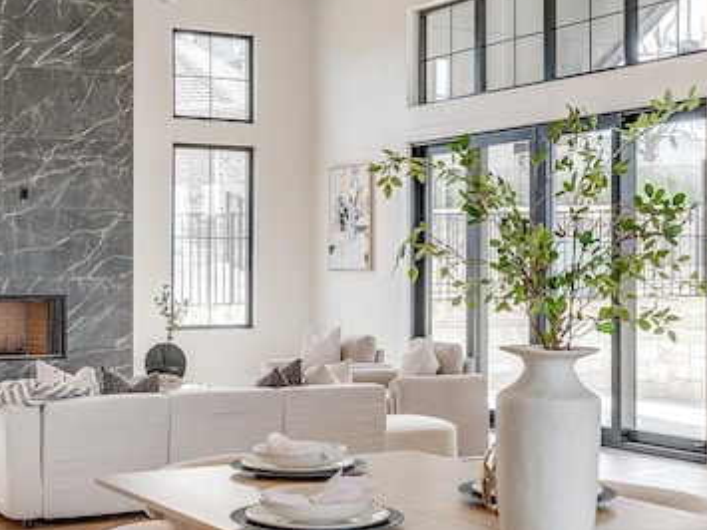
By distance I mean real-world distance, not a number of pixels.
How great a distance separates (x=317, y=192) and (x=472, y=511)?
32.8 feet

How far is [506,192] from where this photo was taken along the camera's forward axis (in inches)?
81.0

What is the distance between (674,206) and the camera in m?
1.91

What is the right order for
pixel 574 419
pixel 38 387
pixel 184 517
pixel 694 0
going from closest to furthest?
pixel 574 419, pixel 184 517, pixel 38 387, pixel 694 0

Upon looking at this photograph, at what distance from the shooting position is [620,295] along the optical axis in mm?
1967

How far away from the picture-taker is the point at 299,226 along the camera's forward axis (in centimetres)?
1227

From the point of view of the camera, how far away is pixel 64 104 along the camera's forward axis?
10758mm

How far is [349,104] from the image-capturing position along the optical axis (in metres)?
11.8

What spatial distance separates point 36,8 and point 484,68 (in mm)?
3837

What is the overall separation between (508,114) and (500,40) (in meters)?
0.68

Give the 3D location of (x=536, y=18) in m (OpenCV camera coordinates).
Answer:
(1.39, -1.86, 9.58)

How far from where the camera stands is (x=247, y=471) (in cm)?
274

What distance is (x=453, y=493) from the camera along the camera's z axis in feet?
8.26

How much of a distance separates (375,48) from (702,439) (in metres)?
4.89

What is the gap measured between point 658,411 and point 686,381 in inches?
12.9

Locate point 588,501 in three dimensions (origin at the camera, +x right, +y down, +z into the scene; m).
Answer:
(0.37, 0.37, 1.97)

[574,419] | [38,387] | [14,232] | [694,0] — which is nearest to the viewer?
[574,419]

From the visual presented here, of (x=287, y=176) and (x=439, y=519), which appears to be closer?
(x=439, y=519)

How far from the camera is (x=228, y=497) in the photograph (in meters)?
2.47

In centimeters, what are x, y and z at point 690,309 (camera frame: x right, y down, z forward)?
(219, 29, 826)

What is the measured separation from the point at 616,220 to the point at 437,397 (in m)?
6.33

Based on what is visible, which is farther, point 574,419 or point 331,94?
point 331,94

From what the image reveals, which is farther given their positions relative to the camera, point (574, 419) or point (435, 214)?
point (435, 214)
